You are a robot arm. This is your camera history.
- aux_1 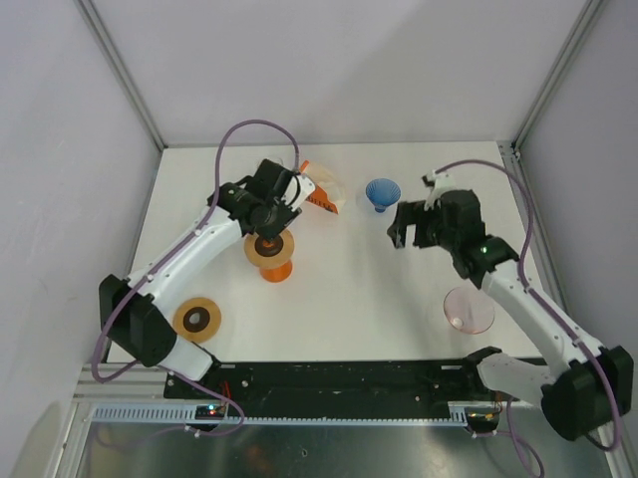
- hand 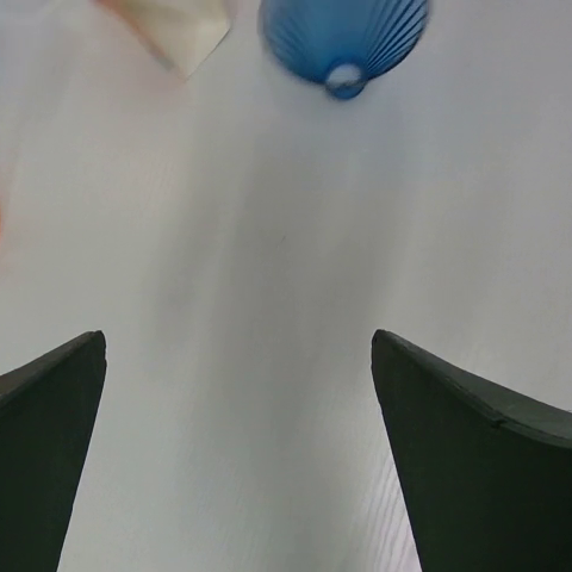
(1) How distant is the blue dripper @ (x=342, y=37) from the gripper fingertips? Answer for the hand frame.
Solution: The distance from the fingertips to the blue dripper @ (x=342, y=37) is 0.26 metres.
